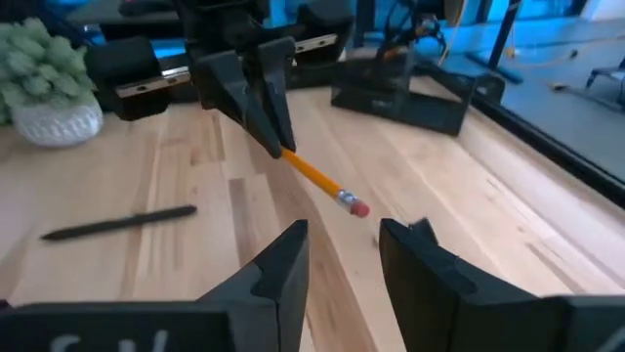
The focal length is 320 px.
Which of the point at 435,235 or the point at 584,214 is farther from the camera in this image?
the point at 584,214

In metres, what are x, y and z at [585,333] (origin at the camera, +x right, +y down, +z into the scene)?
(0.031, 0.018, 0.036)

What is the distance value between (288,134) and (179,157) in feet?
0.769

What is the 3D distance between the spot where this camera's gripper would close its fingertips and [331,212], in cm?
22.3

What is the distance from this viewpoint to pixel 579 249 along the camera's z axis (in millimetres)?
297

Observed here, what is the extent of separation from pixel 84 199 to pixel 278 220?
216 millimetres

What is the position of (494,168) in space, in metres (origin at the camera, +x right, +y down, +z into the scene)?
(0.221, -0.009, 0.393)

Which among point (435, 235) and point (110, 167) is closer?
point (435, 235)

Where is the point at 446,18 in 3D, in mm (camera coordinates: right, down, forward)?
(1250, -1531, 3049)

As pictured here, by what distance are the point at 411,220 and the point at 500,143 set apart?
0.217m

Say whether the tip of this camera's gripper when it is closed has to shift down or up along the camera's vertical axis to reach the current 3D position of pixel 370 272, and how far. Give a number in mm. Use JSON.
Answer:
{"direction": "down", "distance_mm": 65}

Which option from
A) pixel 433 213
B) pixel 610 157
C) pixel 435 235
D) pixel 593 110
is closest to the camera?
pixel 435 235

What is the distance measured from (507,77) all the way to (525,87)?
7.72 inches

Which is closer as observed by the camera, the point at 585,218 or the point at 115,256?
the point at 115,256

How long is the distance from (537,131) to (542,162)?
0.059 metres

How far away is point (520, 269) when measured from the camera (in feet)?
0.914

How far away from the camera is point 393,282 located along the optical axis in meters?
0.091

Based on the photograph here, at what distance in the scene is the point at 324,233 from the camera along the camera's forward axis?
310 mm

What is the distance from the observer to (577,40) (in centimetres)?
353.4

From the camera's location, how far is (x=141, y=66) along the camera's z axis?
0.198m

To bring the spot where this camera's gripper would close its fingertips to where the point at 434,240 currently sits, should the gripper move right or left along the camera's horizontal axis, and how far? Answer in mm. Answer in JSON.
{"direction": "right", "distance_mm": 97}

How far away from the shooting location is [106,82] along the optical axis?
7.62 inches

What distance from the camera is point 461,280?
0.064m

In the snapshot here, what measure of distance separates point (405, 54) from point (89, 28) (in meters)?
0.702

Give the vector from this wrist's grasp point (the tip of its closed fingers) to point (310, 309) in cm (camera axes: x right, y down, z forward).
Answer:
(-1.7, 8.6, 13.9)

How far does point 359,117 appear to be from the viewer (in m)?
0.489

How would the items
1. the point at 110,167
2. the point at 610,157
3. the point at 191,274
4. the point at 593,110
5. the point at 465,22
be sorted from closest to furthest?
1. the point at 191,274
2. the point at 110,167
3. the point at 610,157
4. the point at 593,110
5. the point at 465,22
